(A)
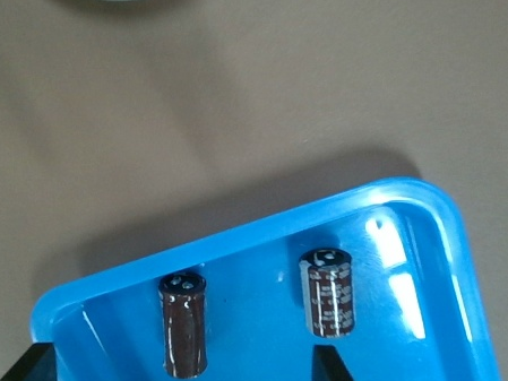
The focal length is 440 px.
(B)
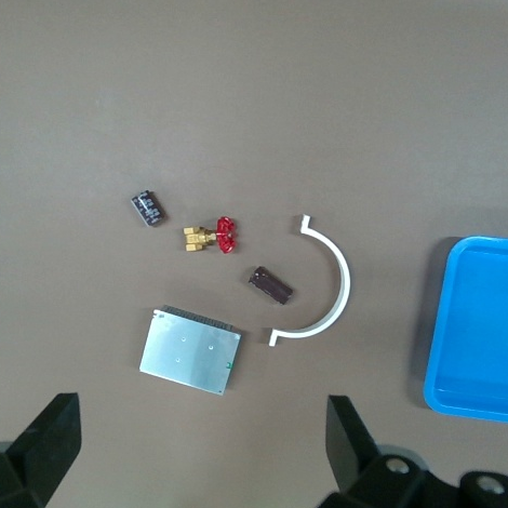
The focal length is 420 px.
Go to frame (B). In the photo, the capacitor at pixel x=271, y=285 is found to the right of the gripper.
